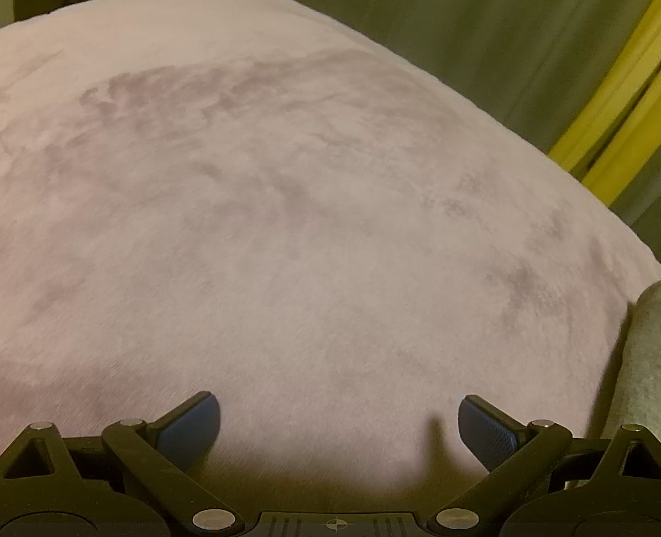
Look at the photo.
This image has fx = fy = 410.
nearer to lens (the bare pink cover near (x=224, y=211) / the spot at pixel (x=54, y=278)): spot at pixel (x=54, y=278)
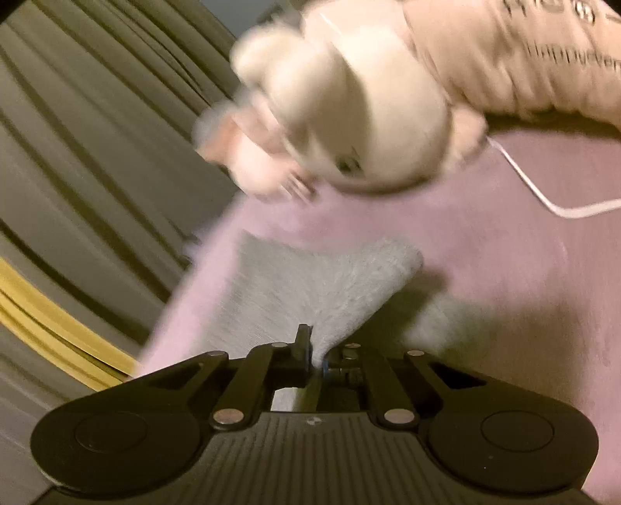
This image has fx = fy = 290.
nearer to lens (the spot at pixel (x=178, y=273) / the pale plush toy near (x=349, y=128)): pale plush toy near (x=349, y=128)
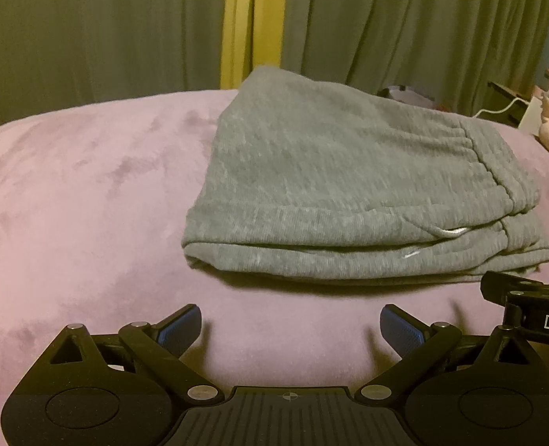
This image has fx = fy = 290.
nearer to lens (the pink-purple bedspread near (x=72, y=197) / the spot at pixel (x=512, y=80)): pink-purple bedspread near (x=72, y=197)
